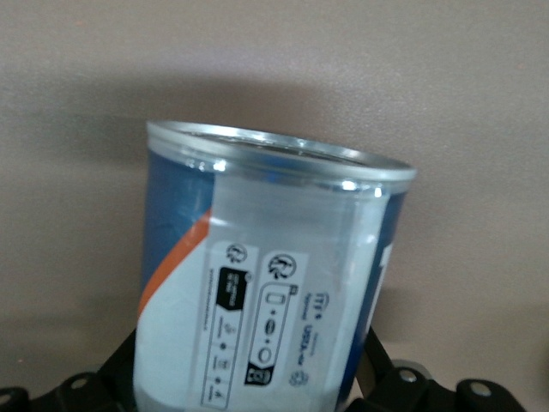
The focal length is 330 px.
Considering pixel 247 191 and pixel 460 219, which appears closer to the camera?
pixel 247 191

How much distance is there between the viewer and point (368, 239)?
0.303 ft

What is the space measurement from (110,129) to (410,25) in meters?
0.12

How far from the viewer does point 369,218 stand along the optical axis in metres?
0.09

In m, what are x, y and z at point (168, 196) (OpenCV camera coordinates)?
(-0.026, -0.003, 0.080)

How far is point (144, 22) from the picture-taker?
0.391 ft

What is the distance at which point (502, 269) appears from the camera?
149mm

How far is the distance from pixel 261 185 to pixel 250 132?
2.39 inches

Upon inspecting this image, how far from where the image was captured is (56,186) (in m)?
0.13

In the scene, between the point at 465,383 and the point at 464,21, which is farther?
the point at 464,21

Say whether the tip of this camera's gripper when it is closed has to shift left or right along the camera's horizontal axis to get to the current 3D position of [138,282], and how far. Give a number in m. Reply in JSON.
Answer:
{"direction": "left", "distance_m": 0.051}

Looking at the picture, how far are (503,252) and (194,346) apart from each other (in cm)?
13.8

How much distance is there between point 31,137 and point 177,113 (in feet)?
0.19

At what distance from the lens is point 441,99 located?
0.13m

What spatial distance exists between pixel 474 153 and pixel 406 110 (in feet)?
0.11

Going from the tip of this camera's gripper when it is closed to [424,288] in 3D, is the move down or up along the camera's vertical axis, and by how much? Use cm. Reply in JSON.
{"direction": "up", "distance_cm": 2.3}

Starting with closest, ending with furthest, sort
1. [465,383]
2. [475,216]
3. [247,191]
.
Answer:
[247,191]
[465,383]
[475,216]

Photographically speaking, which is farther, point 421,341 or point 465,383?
point 421,341

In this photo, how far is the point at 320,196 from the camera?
7.8cm

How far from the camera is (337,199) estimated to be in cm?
8.0

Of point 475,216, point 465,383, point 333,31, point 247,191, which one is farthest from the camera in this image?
point 475,216

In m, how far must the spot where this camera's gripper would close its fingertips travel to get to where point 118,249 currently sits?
0.07

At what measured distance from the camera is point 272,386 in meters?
0.09

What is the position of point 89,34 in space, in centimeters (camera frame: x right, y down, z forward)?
(-6.8, -6.3, 12.0)

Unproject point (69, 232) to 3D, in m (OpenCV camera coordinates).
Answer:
(-0.088, 0.011, 0.140)

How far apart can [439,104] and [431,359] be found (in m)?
0.12

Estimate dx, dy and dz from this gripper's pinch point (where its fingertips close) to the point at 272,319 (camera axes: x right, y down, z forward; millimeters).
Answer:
(10, -32, -82)
